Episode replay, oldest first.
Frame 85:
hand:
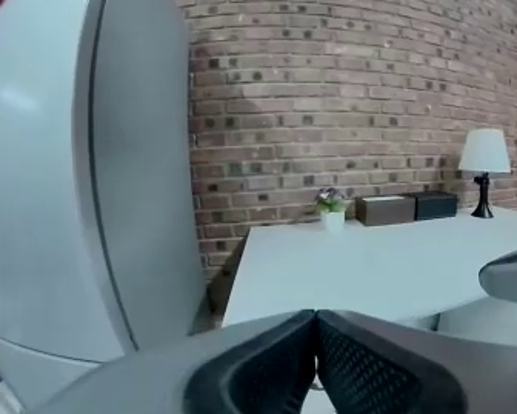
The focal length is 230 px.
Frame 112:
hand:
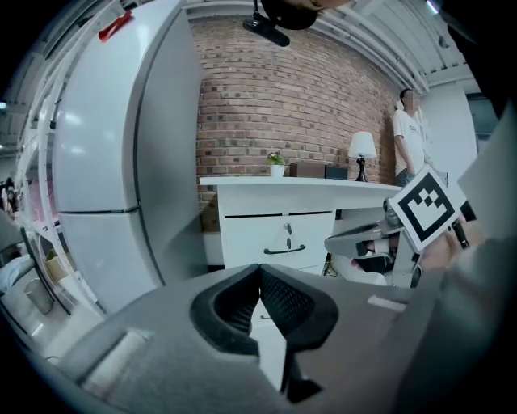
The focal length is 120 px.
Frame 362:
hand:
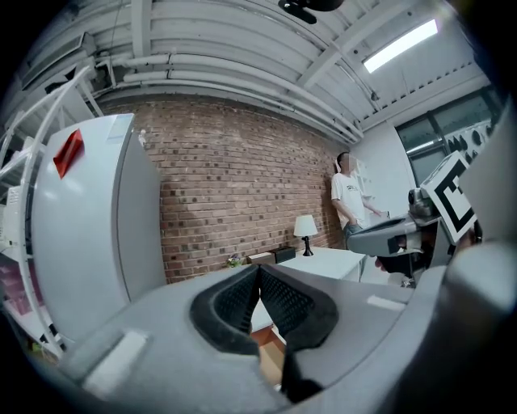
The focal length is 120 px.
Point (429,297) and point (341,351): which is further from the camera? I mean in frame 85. Point (429,297) is deeper.
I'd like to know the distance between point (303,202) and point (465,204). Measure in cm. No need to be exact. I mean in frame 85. About 81 centimeters.
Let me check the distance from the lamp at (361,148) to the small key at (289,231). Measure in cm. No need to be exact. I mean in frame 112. They're about 84 centimeters apart.
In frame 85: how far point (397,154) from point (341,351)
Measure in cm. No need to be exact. Around 95 centimeters, point to point.
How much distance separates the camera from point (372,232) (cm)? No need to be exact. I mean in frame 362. 13 centimeters.
